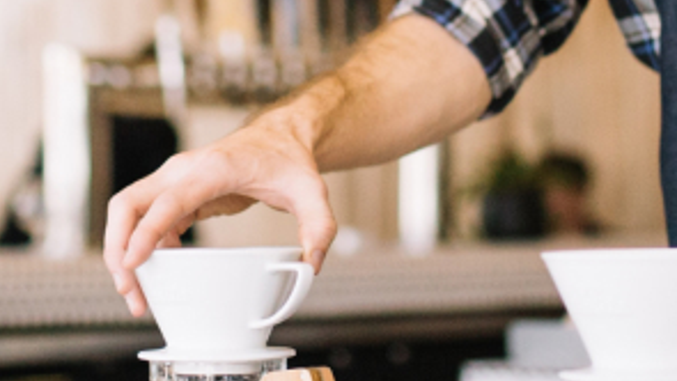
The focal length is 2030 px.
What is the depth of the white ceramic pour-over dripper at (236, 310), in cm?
100.9
